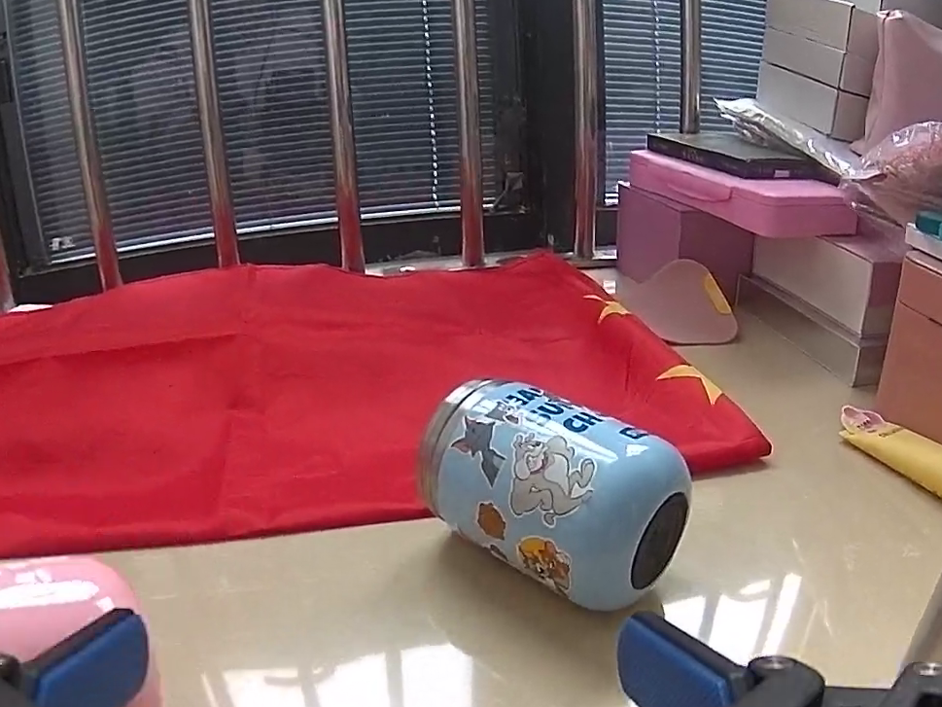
> To crop this photo so the yellow tube stays in but the blue cartoon cup is cut off, which side should I trim from, right or left?
left
> Would taping a card over the right half of the image leave the yellow tube mostly uncovered?
no
> If only the right half of the picture were kept, would the part of the red cloth at column 266, row 404 be cropped out?
yes
